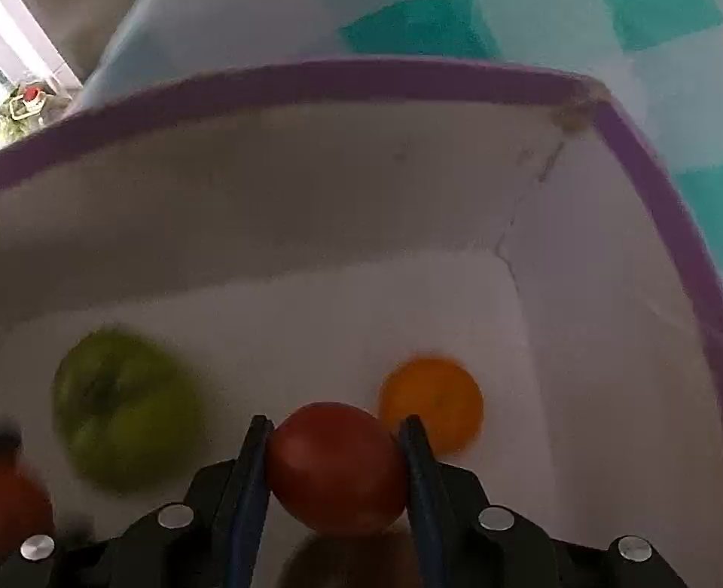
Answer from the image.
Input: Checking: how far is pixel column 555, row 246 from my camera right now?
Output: 16.1 cm.
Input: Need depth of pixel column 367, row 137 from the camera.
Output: 14.0 cm.
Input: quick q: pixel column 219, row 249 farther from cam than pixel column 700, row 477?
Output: Yes.
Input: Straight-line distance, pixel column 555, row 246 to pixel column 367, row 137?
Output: 7.9 cm.
